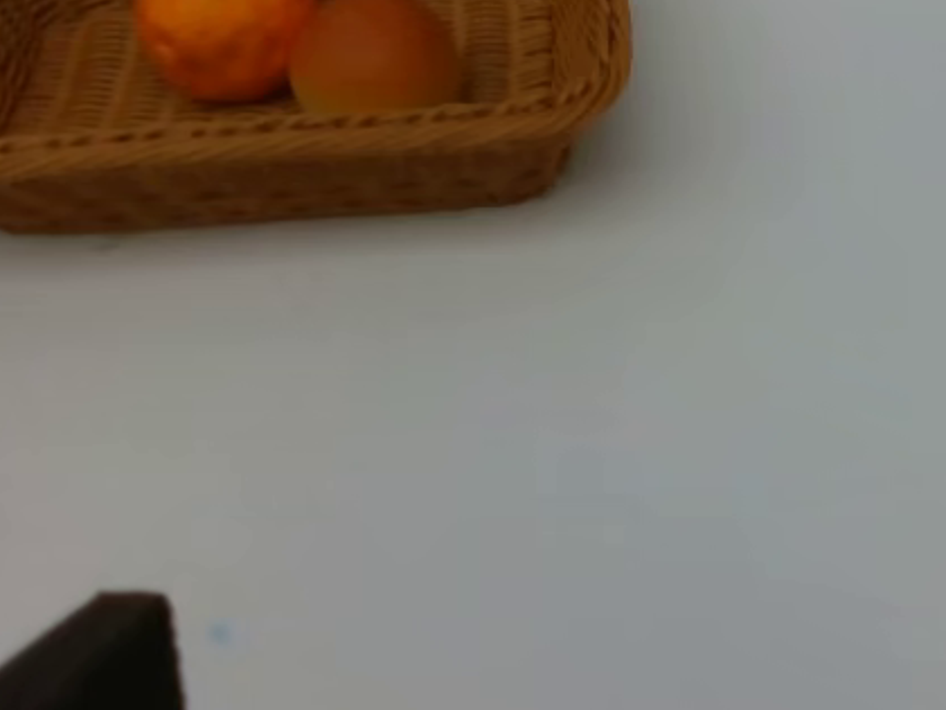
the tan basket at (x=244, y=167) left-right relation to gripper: left
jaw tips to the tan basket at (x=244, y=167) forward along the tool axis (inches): 15.3
